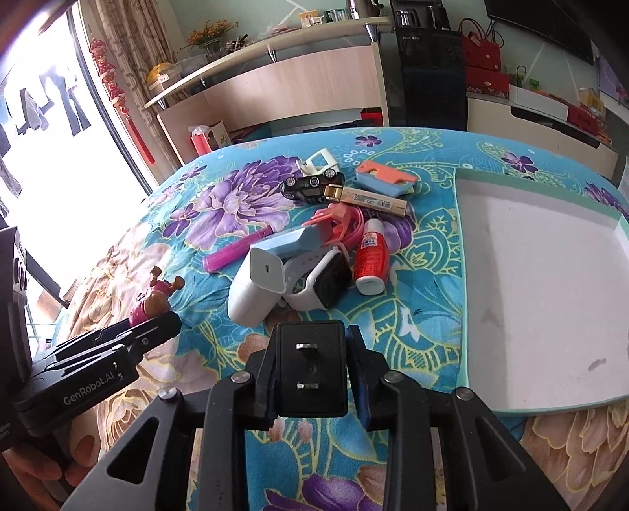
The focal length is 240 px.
[request] Could you check which is nearer to the camera, point (131,136) or point (384,417)?
[reply] point (384,417)
[request] At which pixel can you see a black plug adapter, and how far away, in cm? If something is missing from the image, reply "unknown".
[reply] (312,370), 8.8 centimetres
[request] What is the depth value of point (223,460)? Give it in cm.
[reply] 4.2
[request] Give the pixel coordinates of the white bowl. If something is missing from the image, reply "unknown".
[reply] unknown
